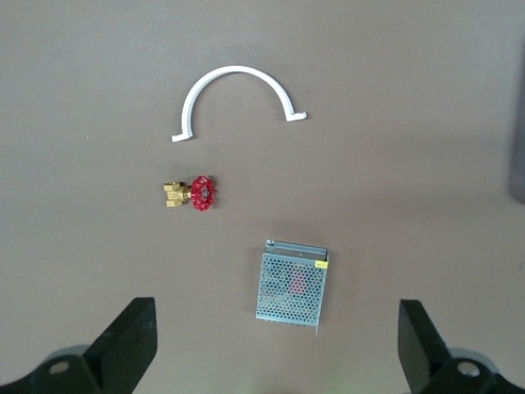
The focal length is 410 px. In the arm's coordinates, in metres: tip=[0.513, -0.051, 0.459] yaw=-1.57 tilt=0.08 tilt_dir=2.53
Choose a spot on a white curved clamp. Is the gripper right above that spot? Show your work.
White curved clamp: pixel (291, 116)
Where the gripper would land: (309, 161)
Gap right in the image ~ -0.024 m
Gap up in the image ~ 0.069 m
Image right, in the arm's axes = (cos(yaw), sin(yaw)) = (cos(-1.57), sin(-1.57)) = (0.001, -1.000)
Image up, in the arm's axes = (-sin(yaw), cos(yaw)) = (1.000, 0.001)
Move = gap right * image right + gap up * image up = -0.024 * (0.001, -1.000) + 0.069 * (1.000, 0.001) = (0.069, 0.024) m
Target = tip + move = (0.513, -0.051) + (0.069, 0.024) = (0.582, -0.027) m
Distance to move = sqrt(0.069**2 + 0.024**2) = 0.073 m
Lined up (within 0.02 m)? 0.073 >= 0.02, so no
